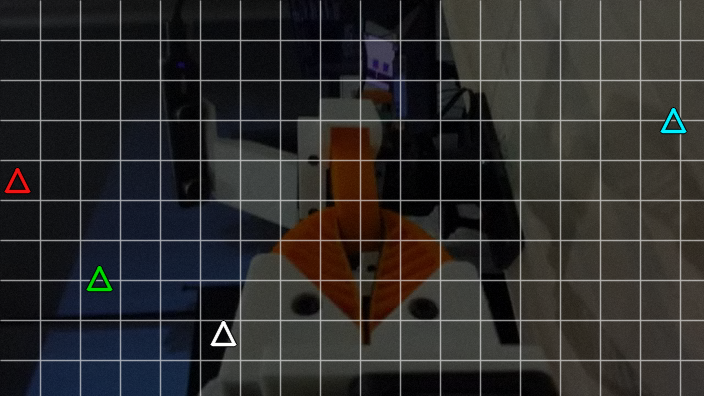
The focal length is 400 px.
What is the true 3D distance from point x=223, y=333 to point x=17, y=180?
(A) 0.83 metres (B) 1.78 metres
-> B
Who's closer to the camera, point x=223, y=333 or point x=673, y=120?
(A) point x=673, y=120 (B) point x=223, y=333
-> A
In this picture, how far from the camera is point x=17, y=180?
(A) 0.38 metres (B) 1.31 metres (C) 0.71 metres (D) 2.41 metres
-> D
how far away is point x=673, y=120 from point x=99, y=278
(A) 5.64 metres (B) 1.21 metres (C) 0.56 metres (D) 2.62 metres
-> D
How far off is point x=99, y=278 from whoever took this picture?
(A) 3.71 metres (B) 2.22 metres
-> B
